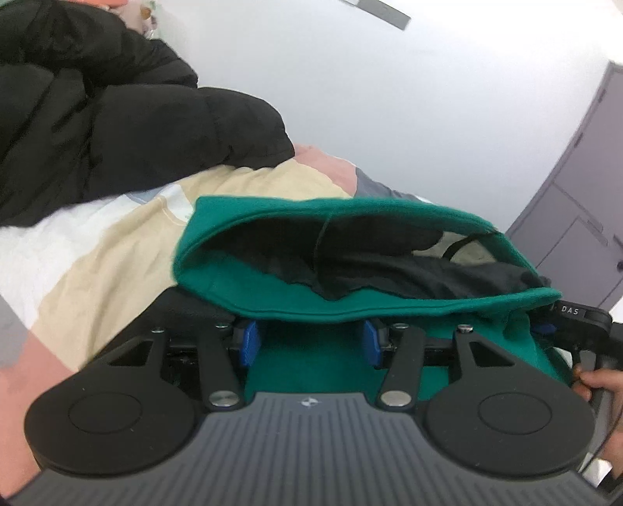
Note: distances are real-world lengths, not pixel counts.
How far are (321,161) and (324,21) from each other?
94.8cm

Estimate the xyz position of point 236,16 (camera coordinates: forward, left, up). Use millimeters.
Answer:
(1004, 352, 1064)

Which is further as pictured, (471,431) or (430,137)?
(430,137)

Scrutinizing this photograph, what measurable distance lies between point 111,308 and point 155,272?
5.4cm

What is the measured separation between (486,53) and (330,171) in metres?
1.213

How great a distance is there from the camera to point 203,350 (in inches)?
3.12

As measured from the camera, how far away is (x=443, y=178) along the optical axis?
1.376 m

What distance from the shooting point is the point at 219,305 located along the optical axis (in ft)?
0.360

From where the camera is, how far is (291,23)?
3.350 ft

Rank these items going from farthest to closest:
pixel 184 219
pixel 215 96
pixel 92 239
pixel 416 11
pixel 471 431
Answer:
pixel 416 11
pixel 215 96
pixel 184 219
pixel 92 239
pixel 471 431

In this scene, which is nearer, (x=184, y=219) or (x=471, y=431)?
(x=471, y=431)

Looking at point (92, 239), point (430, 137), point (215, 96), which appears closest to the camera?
point (92, 239)

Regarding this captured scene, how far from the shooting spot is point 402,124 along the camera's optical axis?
125.0 centimetres

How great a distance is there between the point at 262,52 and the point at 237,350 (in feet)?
4.558

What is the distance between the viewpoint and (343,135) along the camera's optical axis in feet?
4.290

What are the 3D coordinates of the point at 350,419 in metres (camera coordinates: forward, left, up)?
(0.053, -0.008, -0.037)

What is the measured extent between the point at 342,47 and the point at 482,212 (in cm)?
115.4

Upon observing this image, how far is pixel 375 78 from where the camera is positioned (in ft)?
3.747

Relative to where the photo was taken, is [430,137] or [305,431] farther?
[430,137]

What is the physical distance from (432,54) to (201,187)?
50.13 inches

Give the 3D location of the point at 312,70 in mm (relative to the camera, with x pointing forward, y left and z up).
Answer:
(1146, -1, 791)

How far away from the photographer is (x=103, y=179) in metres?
0.253

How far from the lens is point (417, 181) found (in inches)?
55.28
